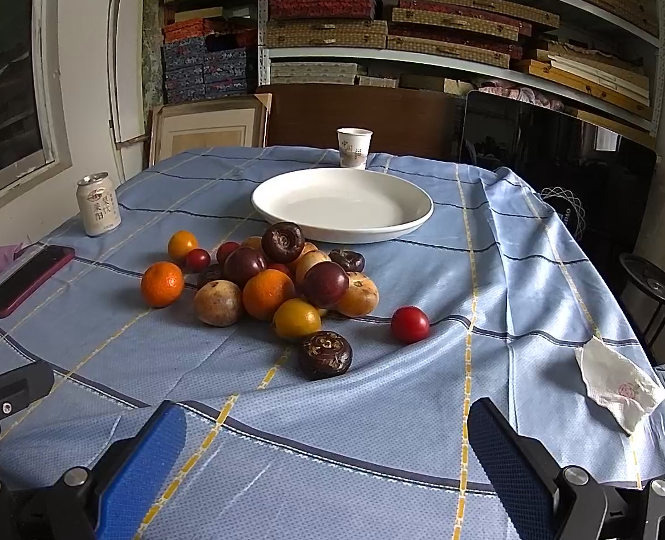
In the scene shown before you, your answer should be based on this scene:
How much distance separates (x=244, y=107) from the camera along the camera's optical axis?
1481 millimetres

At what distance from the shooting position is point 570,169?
1208 millimetres

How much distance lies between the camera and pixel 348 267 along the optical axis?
36.5cm

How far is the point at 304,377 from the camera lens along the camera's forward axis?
251 millimetres

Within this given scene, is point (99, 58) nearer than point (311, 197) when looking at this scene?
No

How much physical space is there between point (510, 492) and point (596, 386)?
0.819 ft

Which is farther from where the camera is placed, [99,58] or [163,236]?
[99,58]

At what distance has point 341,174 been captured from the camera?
1.967ft

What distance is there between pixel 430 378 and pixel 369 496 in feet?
0.377

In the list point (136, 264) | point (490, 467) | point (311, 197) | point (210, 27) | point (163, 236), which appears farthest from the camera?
point (210, 27)

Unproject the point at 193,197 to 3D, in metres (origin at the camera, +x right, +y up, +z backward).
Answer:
(-0.244, 0.132, -0.577)

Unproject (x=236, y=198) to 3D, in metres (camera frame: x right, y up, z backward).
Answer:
(-0.159, 0.123, -0.568)

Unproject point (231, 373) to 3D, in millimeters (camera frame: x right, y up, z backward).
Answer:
(-76, -76, -246)

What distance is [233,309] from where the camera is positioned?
0.964ft

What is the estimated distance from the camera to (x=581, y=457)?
0.599ft

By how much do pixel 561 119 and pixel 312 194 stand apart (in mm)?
1236

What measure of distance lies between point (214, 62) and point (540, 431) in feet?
6.286

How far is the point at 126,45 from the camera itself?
4.097 ft

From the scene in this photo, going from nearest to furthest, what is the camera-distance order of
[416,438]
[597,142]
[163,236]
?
[416,438] < [163,236] < [597,142]

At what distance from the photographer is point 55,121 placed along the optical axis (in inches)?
42.39

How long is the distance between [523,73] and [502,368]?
1.482 metres

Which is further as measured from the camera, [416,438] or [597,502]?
[416,438]

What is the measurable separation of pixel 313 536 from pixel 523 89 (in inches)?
67.27
